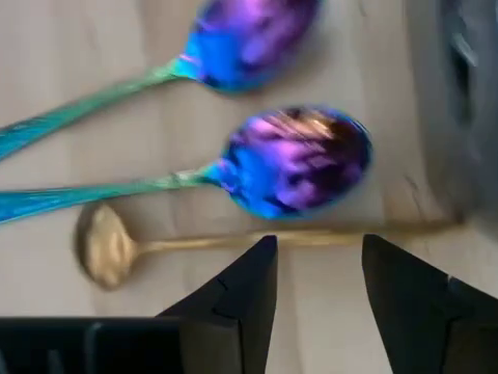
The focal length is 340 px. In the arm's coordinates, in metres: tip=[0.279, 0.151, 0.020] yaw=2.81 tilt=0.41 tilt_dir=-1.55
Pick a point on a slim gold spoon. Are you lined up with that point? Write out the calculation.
Slim gold spoon: at (104, 247)
Going straight down, the gripper lands at: (329, 234)
Error right in the image ≈ -0.095 m
Error up in the image ≈ -0.006 m
Image right, in the arm's axes = (cos(yaw), sin(yaw)) = (cos(2.81), sin(2.81)) = (-0.946, 0.326)
Image up, in the arm's axes = (-sin(yaw), cos(yaw)) = (-0.326, -0.946)
Move = error right × image right + error up × image up = -0.095 × (-0.946, 0.326) + (-0.006) × (-0.326, -0.946) = (0.092, -0.025) m
Target = tip + move = (0.279, 0.151) + (0.092, -0.025) = (0.371, 0.126) m
Length of the move = √(0.092² + (-0.025)²) = 0.095 m
Lined up (within 0.02 m)? 0.095 ≥ 0.02, so no
